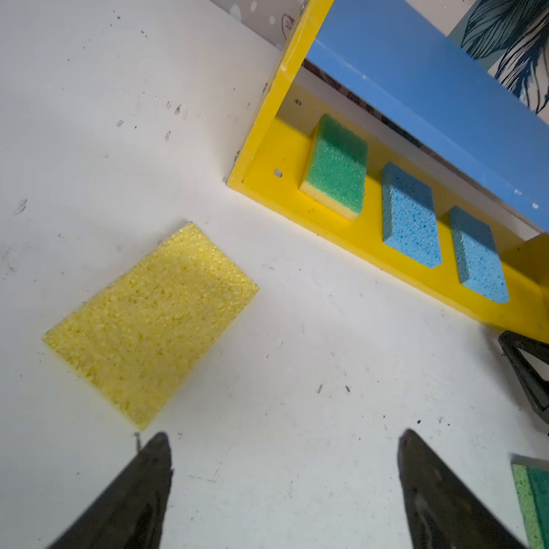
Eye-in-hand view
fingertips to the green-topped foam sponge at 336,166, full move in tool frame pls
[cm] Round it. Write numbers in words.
Six centimetres right, then three centimetres up, then twenty-nine centimetres forward
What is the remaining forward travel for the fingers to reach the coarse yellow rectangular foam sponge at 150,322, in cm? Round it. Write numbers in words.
Eleven centimetres
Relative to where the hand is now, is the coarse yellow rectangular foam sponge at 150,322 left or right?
Left
